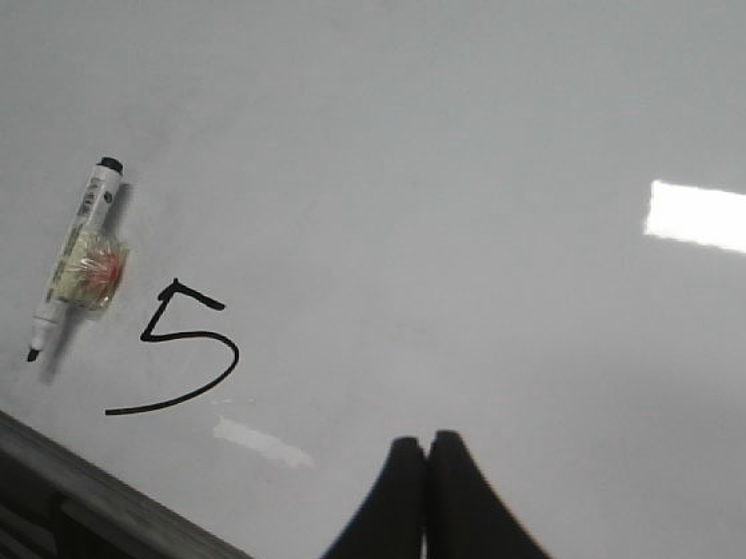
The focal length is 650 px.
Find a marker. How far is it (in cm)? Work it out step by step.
Pixel: (102, 187)
Opposite edges: (32, 361), (113, 159)
Size in the image = sqrt((113 - 32)^2 + (361 - 159)^2) = 218 px
Physical size ≈ 13.2 cm
Depth = focal length * physical size / size in the image = 650 * 13.2 / 218 = 39.4 cm
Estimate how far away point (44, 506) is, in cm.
50.9
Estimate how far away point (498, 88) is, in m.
0.346
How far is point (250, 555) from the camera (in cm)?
32.8
